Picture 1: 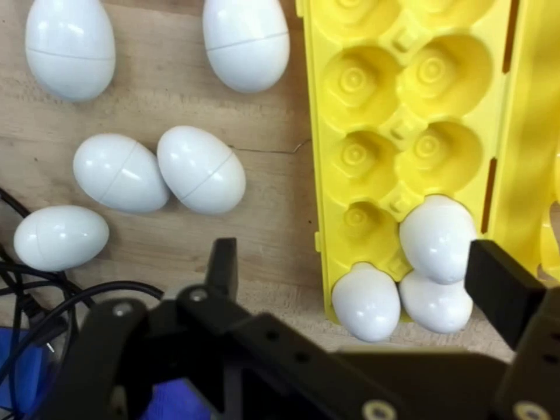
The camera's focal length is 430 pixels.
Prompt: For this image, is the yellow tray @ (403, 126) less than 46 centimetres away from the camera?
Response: yes

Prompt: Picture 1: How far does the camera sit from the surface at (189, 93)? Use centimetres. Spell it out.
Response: twenty-seven centimetres

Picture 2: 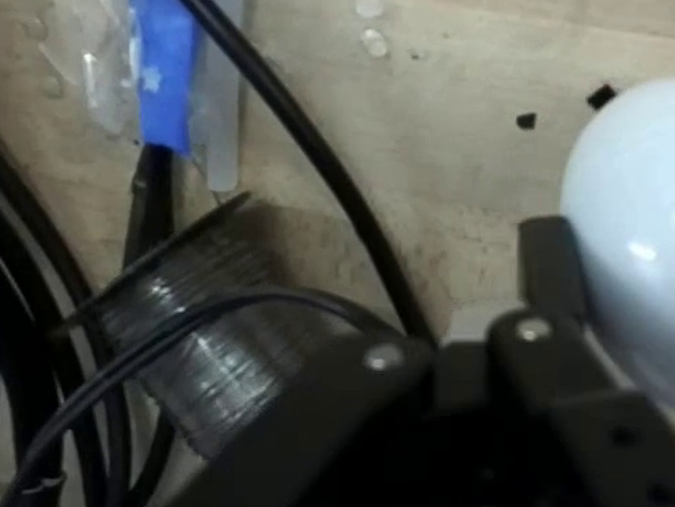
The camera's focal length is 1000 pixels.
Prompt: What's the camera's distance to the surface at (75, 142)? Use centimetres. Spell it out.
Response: twenty-eight centimetres

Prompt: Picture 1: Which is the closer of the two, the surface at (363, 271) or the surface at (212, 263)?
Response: the surface at (212, 263)

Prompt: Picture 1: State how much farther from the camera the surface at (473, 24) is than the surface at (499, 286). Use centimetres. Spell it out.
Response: eight centimetres

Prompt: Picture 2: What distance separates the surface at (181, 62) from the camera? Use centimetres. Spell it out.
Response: twenty-two centimetres

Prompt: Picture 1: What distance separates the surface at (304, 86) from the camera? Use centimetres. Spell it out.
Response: twenty-six centimetres

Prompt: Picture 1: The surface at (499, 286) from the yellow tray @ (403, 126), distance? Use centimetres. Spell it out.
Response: twelve centimetres

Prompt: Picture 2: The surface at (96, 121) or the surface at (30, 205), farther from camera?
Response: the surface at (30, 205)

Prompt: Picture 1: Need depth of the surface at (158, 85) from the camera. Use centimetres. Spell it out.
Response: twenty-seven centimetres

